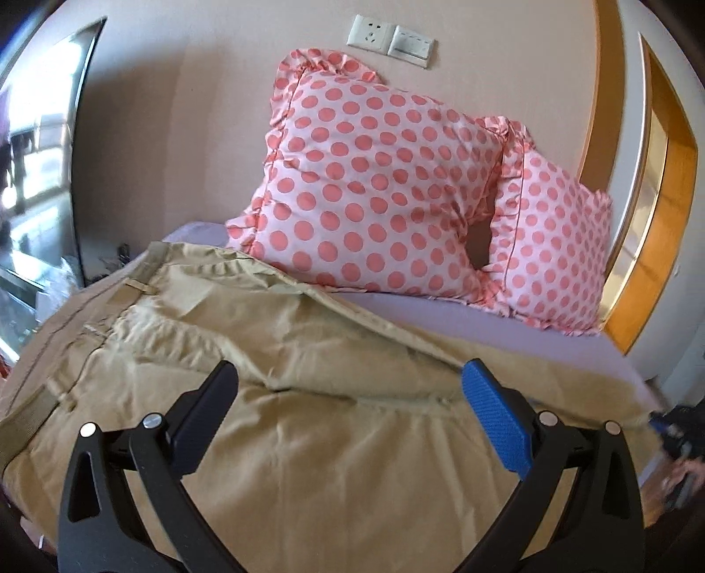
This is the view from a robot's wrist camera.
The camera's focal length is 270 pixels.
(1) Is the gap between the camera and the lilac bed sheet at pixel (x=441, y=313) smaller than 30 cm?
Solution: No
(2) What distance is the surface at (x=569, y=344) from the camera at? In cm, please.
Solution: Approximately 44.6 cm.
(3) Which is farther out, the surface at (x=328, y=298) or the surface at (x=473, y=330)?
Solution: The surface at (x=473, y=330), I'd say.
